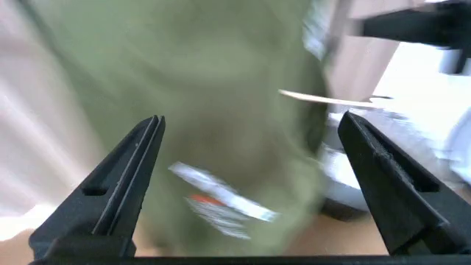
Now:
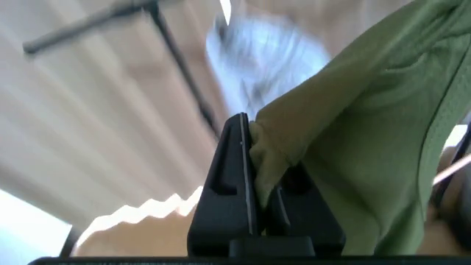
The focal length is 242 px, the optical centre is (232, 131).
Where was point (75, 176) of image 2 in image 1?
out of view
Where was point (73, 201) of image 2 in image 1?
out of view
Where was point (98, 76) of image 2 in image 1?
out of view
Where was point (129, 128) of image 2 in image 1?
out of view
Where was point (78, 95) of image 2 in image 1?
out of view
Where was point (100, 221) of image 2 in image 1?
out of view
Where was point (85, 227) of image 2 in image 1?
out of view
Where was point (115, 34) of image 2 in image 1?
out of view
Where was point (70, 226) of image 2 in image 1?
out of view
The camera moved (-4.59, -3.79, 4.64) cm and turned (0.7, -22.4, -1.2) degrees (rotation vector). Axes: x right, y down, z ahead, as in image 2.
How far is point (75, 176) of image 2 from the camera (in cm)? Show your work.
In image 1: out of view, so can't triangulate
Depth ≈ 116.4 cm
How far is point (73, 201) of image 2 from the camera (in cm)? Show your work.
In image 1: out of view, so can't triangulate
Depth ≈ 132.4 cm
